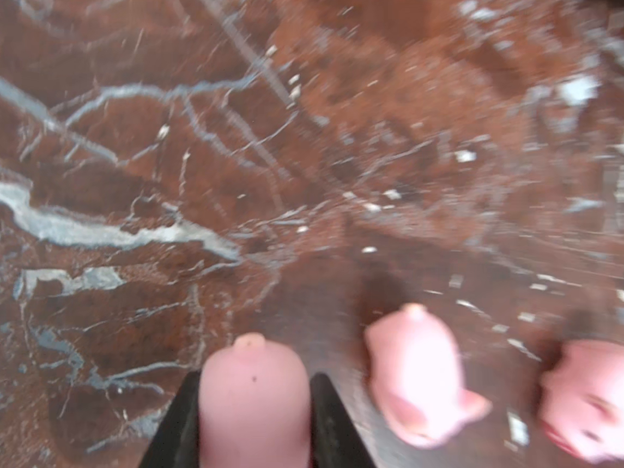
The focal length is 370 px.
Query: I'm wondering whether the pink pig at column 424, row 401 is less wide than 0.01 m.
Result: no
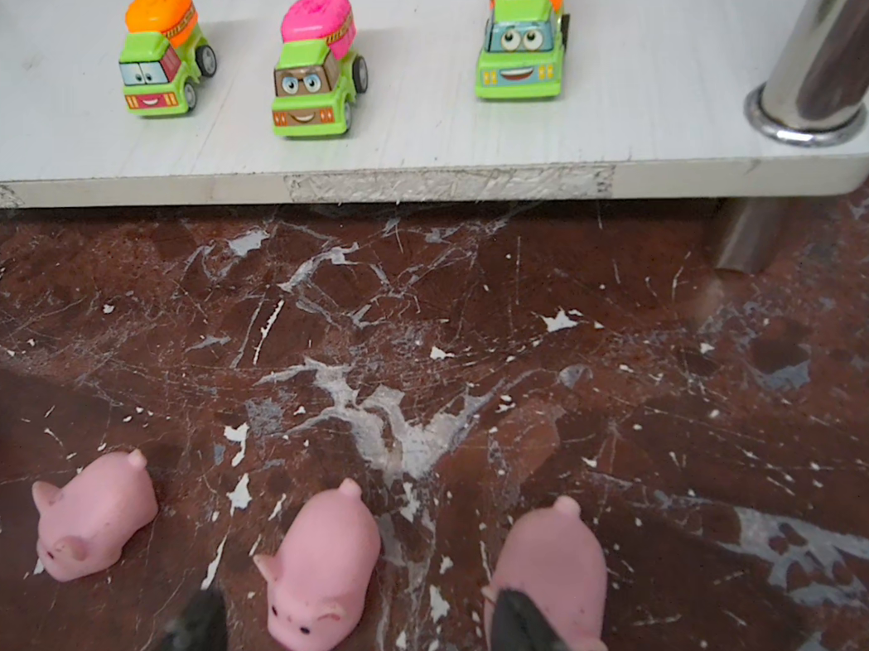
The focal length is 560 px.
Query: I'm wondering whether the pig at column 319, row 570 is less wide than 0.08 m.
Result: yes
